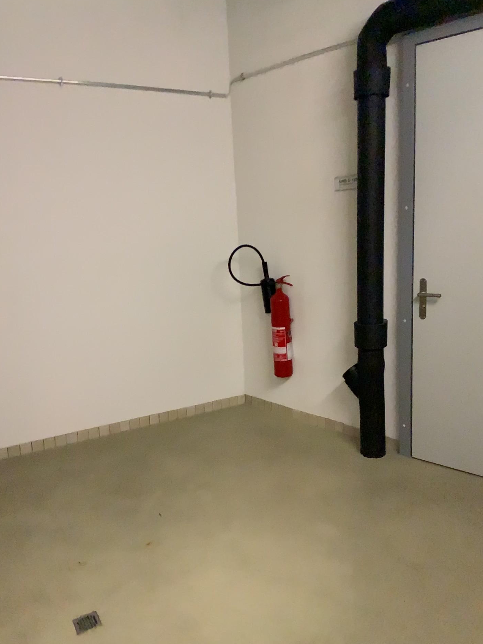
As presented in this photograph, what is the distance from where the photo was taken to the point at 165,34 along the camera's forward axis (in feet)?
12.1

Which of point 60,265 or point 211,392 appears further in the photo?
point 211,392

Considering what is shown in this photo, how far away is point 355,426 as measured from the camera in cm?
367

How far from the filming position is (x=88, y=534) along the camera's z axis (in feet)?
8.72

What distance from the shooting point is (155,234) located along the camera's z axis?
3.88m

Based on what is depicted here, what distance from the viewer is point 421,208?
118 inches

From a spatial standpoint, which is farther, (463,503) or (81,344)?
(81,344)

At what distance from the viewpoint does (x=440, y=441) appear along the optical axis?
10.3 ft

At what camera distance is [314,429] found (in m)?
3.79

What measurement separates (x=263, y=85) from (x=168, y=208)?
1.07 m

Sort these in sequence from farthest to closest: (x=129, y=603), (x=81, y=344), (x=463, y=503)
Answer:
(x=81, y=344)
(x=463, y=503)
(x=129, y=603)

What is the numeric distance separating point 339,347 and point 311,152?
4.25 feet

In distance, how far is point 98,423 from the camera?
3878mm

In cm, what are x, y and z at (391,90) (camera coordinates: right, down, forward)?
(80, -124, 290)

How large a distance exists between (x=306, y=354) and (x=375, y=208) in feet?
4.04

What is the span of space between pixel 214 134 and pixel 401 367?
2156mm

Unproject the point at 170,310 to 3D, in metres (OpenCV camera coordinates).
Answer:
(-0.52, -0.08, 4.03)

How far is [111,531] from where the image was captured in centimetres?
268

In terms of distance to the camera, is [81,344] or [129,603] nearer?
[129,603]

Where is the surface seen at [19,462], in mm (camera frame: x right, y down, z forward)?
(-1411, 892, 3470)

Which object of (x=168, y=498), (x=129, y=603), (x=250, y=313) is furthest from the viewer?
(x=250, y=313)

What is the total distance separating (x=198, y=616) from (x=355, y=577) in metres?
0.65

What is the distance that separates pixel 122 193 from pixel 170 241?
19.1 inches
